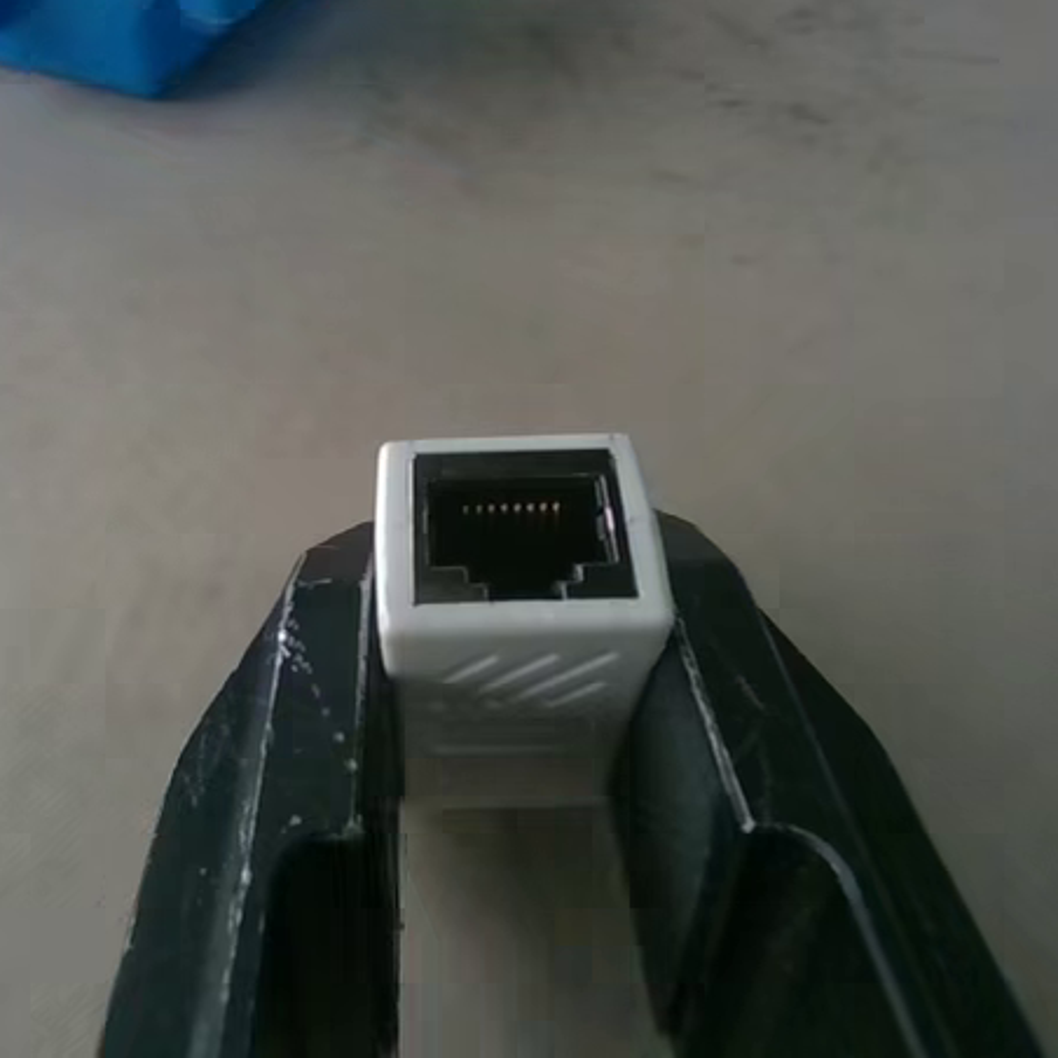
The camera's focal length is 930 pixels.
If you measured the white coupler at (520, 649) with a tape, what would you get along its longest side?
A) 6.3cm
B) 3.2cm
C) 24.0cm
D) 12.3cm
B)
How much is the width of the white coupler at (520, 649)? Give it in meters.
0.021m
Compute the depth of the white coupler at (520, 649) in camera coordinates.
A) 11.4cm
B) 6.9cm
B)
